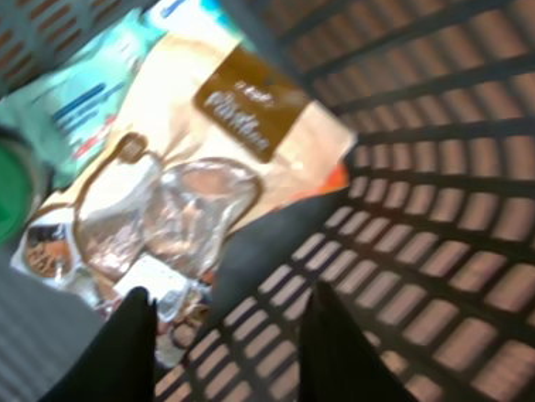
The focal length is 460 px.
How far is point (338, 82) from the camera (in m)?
0.33
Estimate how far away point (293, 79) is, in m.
0.37
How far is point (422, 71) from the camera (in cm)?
25.4
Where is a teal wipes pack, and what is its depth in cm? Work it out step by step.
Pixel: (60, 111)
Opposite edges: (31, 145), (150, 26)
Apparent span = √((150 - 31)² + (145 - 26)²) = 168 px
True span ≈ 12.1 cm
Distance = focal length · true span / apparent span = 460 · 12.1 / 168 = 33.1 cm
